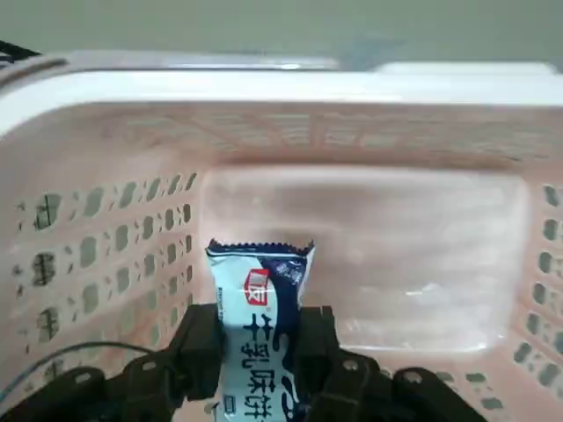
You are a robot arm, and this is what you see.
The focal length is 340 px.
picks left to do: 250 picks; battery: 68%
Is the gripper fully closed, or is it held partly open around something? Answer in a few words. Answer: Partly open, around a packet
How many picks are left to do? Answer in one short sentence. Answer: There are 250 picks left to do.
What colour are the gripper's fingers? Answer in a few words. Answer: Black
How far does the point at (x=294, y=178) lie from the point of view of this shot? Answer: Estimated at 24.6 cm.
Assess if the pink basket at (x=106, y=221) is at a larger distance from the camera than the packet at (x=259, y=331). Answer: Yes
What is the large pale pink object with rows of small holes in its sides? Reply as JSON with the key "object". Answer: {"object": "plastic basket"}
